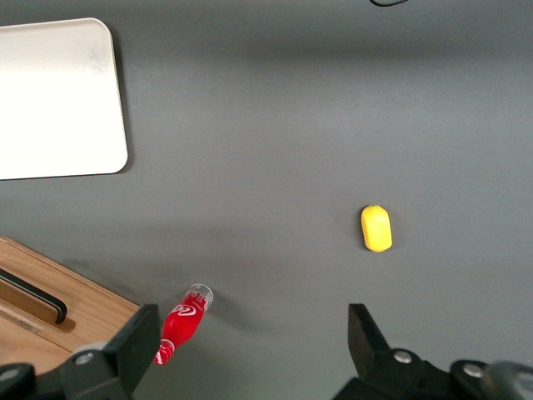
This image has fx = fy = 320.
what's the in-plane offset to the bottle from the tool tip's line
[mm] Reply in plain English.
Answer:
To point right at the bottle, I need to shift 133 mm left and 187 mm down.
The bottle — how far ahead of the fingertips along the approach axis, in mm? Reply in plain English.
Answer:
In the pointing direction, the distance still to close between the jaws and the bottle is 334 mm.
